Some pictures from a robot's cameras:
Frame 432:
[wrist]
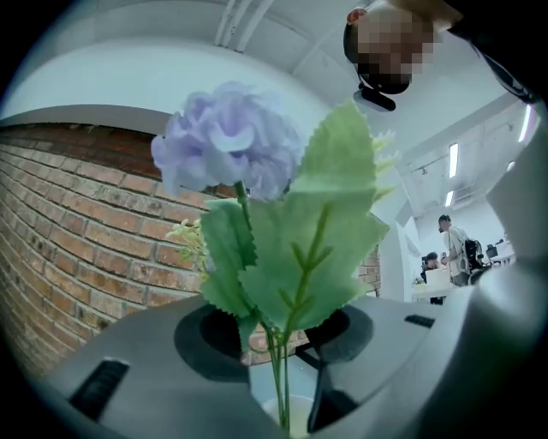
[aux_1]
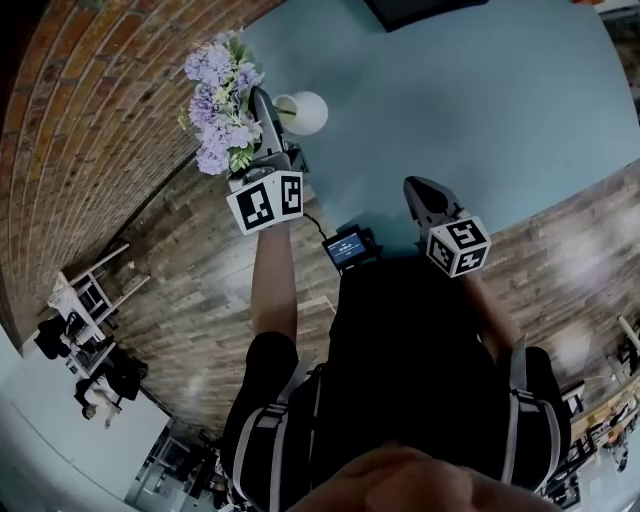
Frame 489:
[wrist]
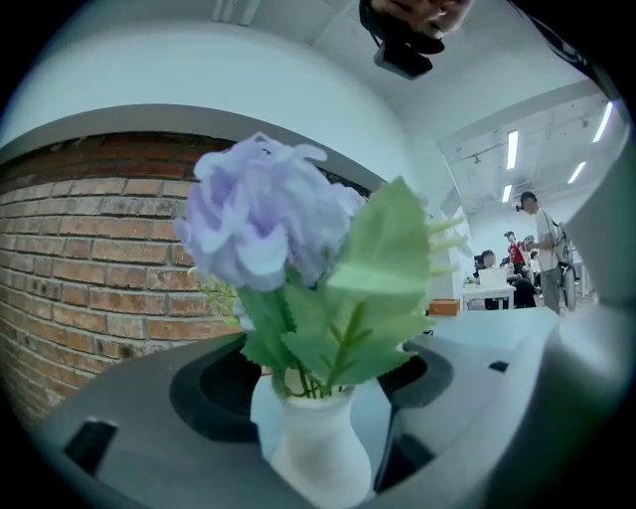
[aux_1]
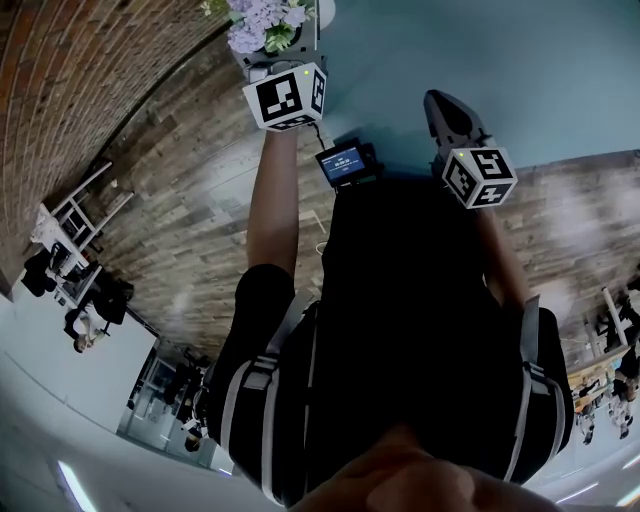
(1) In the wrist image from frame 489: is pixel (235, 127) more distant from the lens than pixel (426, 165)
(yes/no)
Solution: No.
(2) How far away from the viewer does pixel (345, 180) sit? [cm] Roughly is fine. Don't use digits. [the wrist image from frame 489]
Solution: Sixty centimetres.
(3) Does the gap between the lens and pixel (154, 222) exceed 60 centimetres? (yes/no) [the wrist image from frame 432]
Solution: No.
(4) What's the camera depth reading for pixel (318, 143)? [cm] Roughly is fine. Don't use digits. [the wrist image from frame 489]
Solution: Forty centimetres.
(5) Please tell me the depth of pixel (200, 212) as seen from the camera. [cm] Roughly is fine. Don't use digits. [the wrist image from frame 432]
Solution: Thirty-six centimetres.
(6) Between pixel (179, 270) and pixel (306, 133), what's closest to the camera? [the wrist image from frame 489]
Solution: Pixel (179, 270).
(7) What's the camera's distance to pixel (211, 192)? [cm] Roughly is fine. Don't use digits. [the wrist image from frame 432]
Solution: Thirty-nine centimetres.
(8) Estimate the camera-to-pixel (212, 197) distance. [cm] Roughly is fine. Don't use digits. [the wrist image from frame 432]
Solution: Thirty-nine centimetres.
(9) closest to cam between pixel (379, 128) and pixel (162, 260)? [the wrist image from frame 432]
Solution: Pixel (162, 260).
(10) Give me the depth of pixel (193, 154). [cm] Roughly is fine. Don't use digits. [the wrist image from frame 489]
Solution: Thirty-two centimetres.
